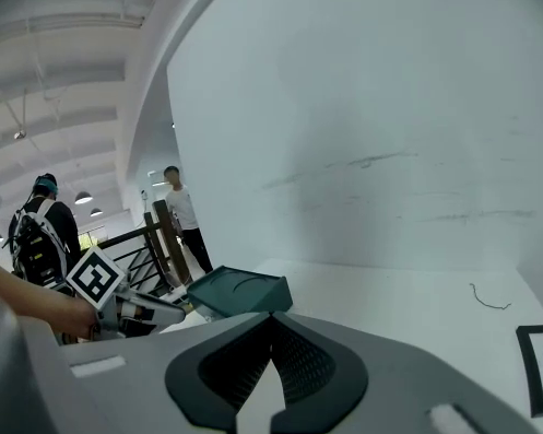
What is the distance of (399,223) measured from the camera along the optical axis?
1.132 feet

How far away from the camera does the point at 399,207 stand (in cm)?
33.9

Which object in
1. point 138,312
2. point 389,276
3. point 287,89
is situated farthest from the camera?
point 287,89

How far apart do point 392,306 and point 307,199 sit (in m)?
0.359

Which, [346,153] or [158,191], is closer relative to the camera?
[346,153]

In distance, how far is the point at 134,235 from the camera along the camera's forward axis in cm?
156.3

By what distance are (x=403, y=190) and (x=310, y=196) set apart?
0.821 feet

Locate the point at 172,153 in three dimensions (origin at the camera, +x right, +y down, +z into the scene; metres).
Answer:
(-2.397, -1.570, 3.589)

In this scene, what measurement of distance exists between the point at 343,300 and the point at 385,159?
0.343 m

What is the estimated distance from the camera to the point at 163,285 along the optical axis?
72.27 inches

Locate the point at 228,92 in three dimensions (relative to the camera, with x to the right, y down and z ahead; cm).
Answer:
(-17.1, -50.5, 58.2)

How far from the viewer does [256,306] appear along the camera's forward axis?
0.914 ft

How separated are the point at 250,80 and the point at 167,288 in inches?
90.72

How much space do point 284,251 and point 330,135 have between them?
0.415 m

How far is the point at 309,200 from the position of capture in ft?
1.619

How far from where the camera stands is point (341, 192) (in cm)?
42.6

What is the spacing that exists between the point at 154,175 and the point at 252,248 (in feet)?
13.800

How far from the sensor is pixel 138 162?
2.337 metres

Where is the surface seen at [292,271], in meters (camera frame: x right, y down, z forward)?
(0.068, 0.177, 0.514)

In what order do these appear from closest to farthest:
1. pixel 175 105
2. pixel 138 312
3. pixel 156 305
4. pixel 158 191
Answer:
pixel 138 312, pixel 156 305, pixel 175 105, pixel 158 191

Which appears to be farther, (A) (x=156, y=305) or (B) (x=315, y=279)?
(B) (x=315, y=279)

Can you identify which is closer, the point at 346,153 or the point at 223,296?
the point at 223,296

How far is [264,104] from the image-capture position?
19.72 inches
